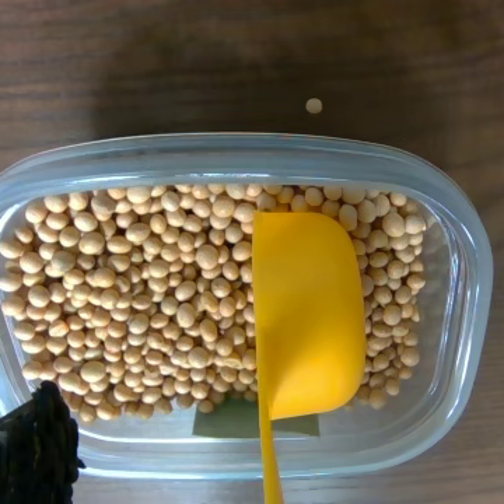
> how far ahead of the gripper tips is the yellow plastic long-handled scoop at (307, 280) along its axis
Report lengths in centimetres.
Roughly 4.6 centimetres.
